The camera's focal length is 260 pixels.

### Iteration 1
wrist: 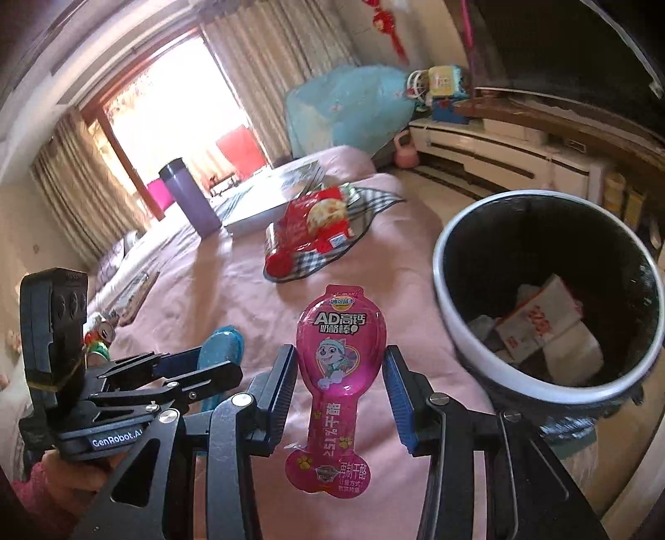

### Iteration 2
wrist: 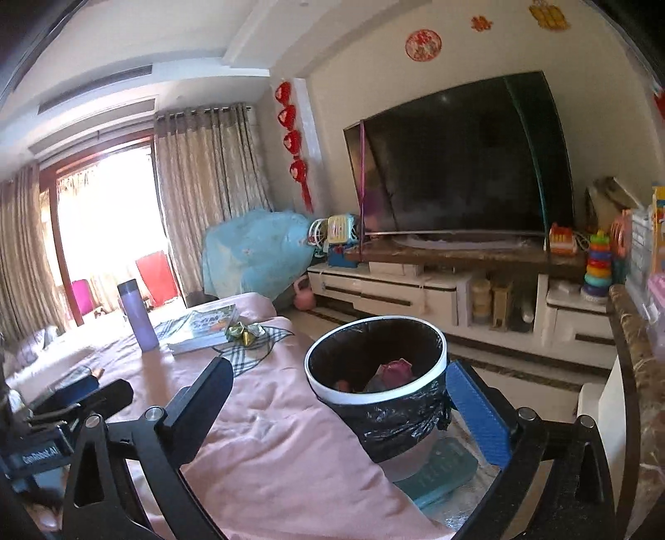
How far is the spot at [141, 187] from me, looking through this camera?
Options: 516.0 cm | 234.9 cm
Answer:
234.9 cm
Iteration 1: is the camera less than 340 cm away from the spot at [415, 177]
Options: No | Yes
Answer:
Yes
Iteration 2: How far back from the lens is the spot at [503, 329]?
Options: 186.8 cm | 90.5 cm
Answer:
90.5 cm
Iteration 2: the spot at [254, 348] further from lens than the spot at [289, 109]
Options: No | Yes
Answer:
No
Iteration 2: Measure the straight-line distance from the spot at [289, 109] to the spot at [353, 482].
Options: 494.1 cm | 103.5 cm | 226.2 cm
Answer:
226.2 cm
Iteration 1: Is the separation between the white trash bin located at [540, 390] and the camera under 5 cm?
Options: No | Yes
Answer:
No
